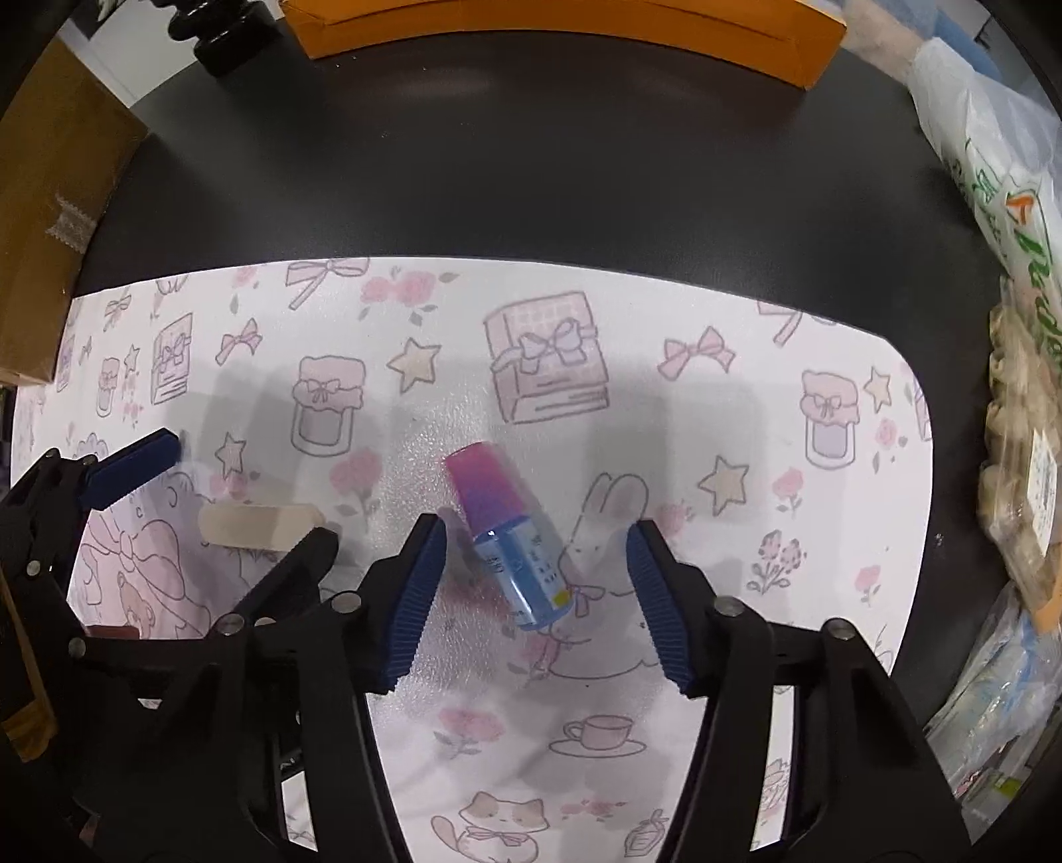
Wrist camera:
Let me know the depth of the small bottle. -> 11.2 cm
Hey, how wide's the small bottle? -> 1.8 cm
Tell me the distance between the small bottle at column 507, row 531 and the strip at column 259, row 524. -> 9.3 cm
